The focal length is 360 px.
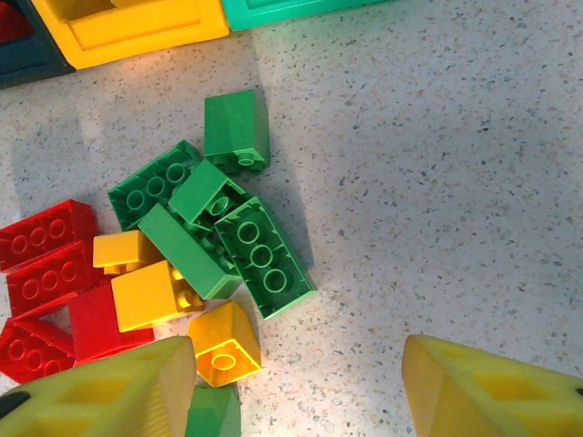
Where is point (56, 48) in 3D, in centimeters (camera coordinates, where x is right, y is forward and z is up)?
(-16.4, 24.4, 12.0)

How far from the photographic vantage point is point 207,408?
192 millimetres

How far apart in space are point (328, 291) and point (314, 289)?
19 millimetres

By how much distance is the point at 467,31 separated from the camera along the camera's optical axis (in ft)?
0.718

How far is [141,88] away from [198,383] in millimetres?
216

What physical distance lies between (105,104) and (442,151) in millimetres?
250

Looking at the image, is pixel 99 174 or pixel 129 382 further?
pixel 99 174

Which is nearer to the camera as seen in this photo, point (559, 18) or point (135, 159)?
point (559, 18)

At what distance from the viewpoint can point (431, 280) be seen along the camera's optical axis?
0.197 m

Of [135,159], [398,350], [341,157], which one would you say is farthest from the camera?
[135,159]

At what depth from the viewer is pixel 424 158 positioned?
0.691ft

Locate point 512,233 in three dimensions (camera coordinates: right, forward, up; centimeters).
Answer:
(11.9, 19.2, -0.6)

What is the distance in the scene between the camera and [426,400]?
0.079 meters

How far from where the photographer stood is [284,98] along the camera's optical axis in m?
0.240

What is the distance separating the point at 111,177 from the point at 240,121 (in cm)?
11.9

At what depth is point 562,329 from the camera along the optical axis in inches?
7.00

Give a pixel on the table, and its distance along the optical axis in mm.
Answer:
[437, 182], 206 mm

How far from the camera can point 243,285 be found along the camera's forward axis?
0.222 meters
